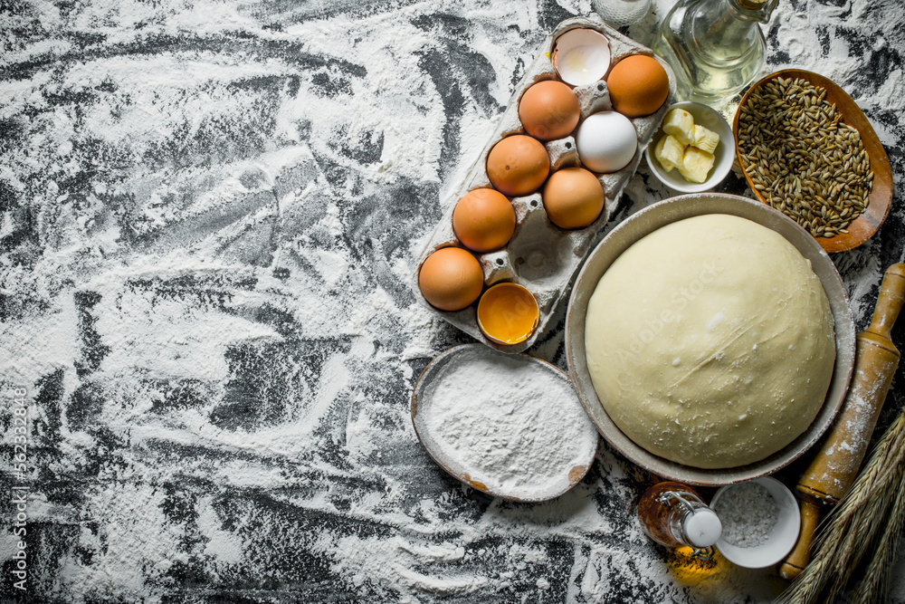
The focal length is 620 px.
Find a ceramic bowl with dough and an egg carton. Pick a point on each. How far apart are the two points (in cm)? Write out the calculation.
Ceramic bowl with dough: at (669, 217), depth ≈ 45.6 cm
Egg carton: at (534, 229), depth ≈ 48.7 cm
Offset across the image ≈ 9.5 cm
Depth offset = 48.7 - 45.6 = 3.1 cm
Straight-line distance = √(offset across the image² + depth offset²) = √(9.5² + 3.1²) = 10.0 cm
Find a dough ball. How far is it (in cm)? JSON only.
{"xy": [711, 341], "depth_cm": 40.3}
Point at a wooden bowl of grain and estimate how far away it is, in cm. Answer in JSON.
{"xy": [814, 177], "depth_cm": 48.5}
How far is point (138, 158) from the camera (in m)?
0.519
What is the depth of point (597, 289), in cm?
45.9
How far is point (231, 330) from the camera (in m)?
0.510
